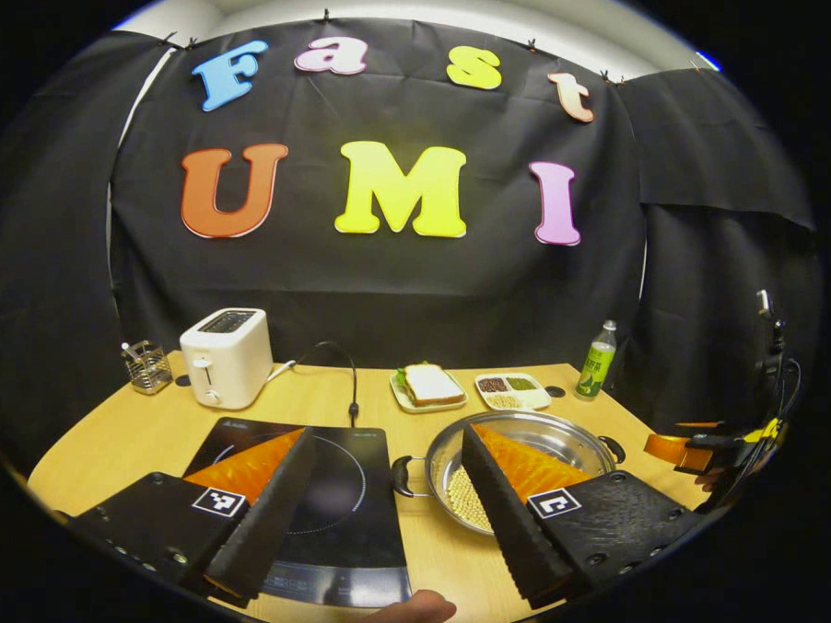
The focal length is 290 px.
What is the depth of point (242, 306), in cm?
73.8
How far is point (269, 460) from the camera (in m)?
0.101
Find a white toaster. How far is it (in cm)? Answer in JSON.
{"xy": [226, 340], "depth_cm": 44.8}
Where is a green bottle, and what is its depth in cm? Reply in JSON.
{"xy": [602, 350], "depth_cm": 51.3}
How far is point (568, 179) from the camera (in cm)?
73.5
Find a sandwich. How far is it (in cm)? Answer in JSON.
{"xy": [430, 386], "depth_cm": 57.9}
